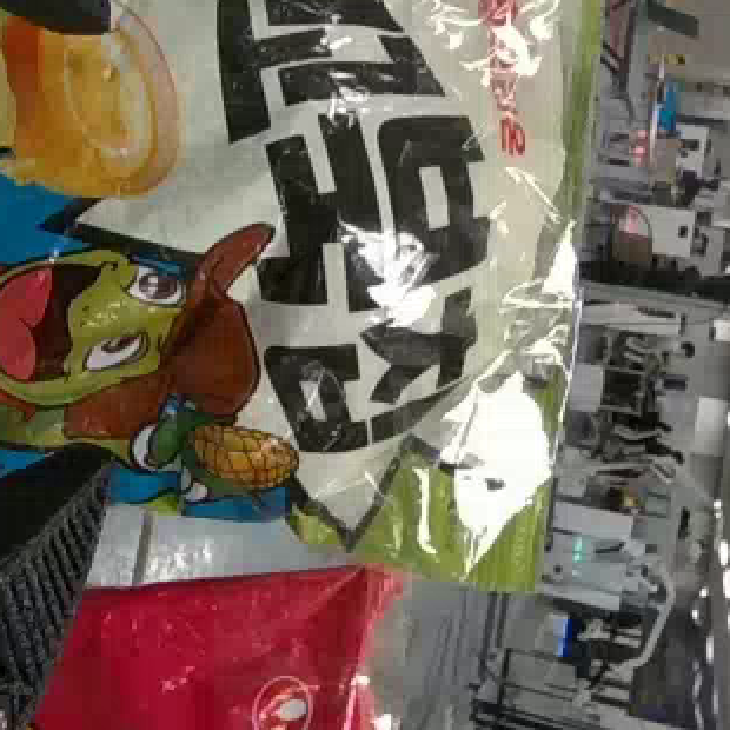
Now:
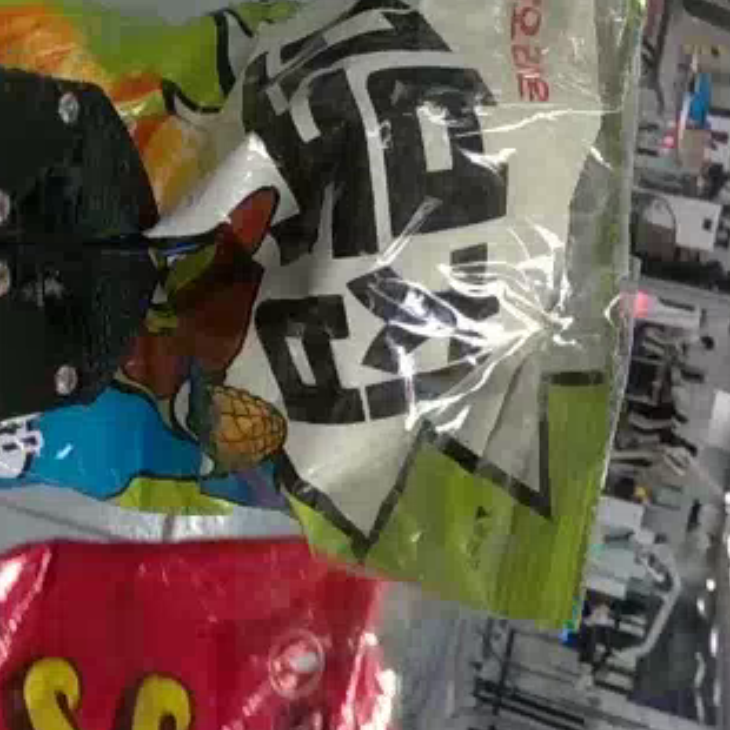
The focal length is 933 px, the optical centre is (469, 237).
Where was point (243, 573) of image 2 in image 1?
[222, 614]
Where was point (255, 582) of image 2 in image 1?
[234, 624]
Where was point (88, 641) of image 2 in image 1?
[53, 703]
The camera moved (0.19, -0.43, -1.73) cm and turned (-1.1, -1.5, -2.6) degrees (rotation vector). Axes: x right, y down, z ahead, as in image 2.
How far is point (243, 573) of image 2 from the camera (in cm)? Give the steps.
Same point in image 1: (222, 614)
Lens distortion: small
With the camera's turn undone = (222, 614) rotated by (1.1, 1.5, 2.6) degrees = (234, 580)
Parallax in x = 234 - 243 = -9 px, too small to triangulate
Depth ≈ 23.5 cm
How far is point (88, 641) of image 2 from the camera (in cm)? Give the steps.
Same point in image 1: (53, 703)
Lens distortion: too large to triangulate
Depth ≈ 22.7 cm
